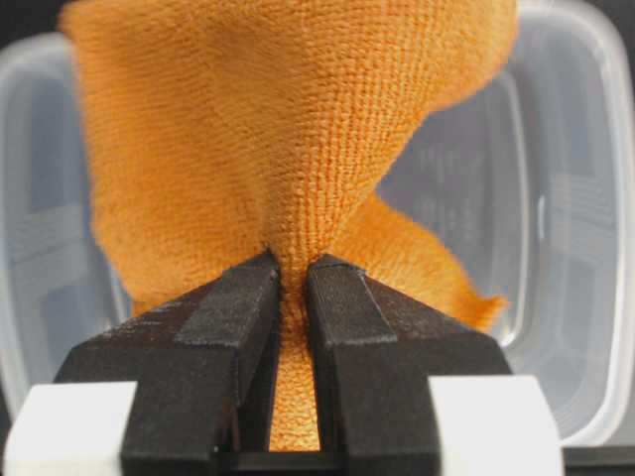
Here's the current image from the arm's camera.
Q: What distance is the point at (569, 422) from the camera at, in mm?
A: 241 millimetres.
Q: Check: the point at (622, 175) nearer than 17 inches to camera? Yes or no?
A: Yes.
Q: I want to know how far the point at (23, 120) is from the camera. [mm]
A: 238 millimetres.
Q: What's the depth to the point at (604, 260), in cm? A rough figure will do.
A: 24 centimetres.
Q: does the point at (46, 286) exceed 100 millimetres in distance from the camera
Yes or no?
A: Yes.
